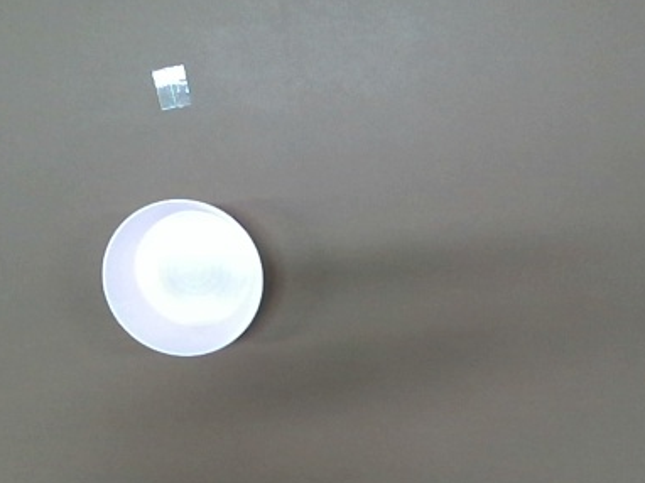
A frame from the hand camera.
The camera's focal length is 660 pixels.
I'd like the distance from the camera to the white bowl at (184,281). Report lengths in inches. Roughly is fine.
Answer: Depth: 21 in.
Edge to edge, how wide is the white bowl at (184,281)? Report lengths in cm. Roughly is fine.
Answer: Close to 12 cm.
